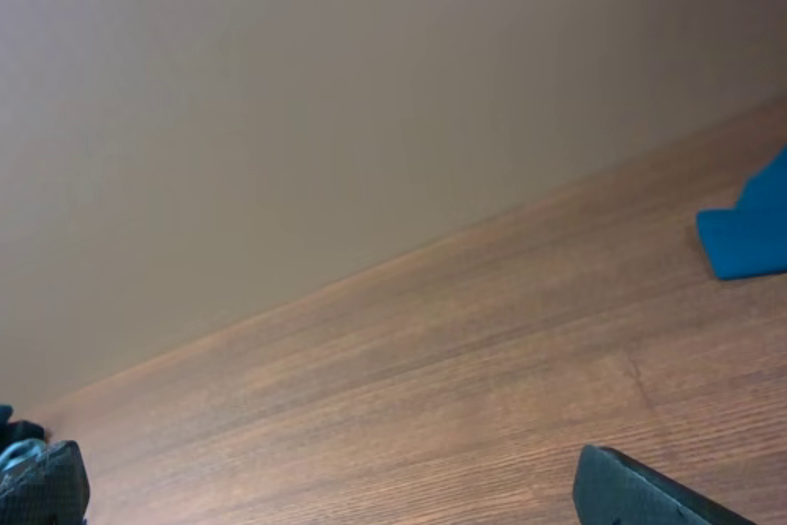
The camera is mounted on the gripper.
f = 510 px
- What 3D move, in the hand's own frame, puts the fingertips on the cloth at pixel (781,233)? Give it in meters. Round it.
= right: 0.30, then down: 0.04, then forward: 0.25
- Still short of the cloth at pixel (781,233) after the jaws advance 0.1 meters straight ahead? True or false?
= True.
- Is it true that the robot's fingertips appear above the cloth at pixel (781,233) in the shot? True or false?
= False.
